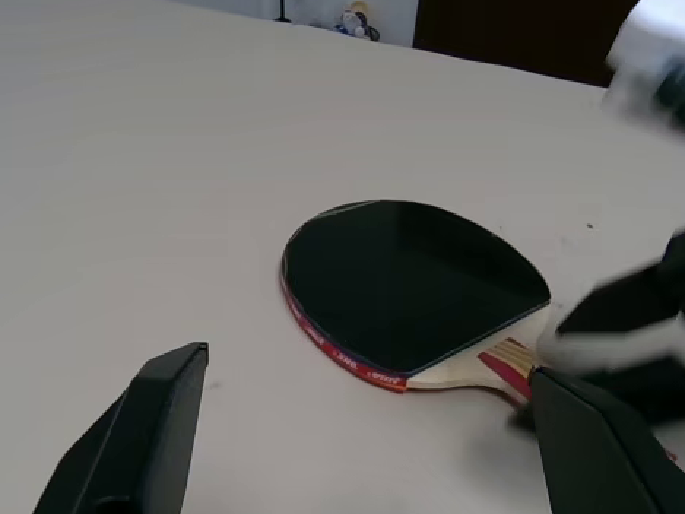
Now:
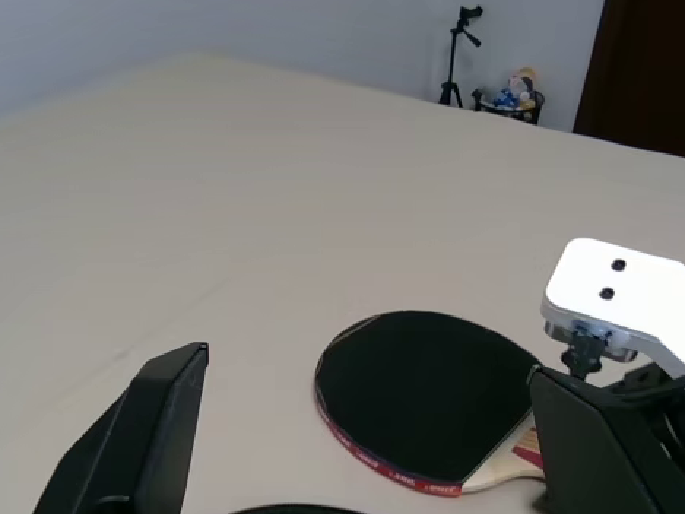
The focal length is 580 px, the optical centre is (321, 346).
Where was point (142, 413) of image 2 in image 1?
on the gripper
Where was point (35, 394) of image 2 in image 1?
out of view
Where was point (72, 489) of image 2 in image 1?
on the gripper
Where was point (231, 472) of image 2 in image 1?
out of view
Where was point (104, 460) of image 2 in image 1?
on the gripper
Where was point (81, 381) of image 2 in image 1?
out of view
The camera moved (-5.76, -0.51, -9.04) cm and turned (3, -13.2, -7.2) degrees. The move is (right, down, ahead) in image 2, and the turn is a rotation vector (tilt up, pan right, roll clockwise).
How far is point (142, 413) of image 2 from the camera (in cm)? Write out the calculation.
Same point in image 1: it moves with the camera, so can't triangulate
Estimated depth ≈ 9.3 cm
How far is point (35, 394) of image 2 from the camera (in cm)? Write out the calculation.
Same point in image 1: out of view, so can't triangulate
Estimated depth ≈ 38.3 cm
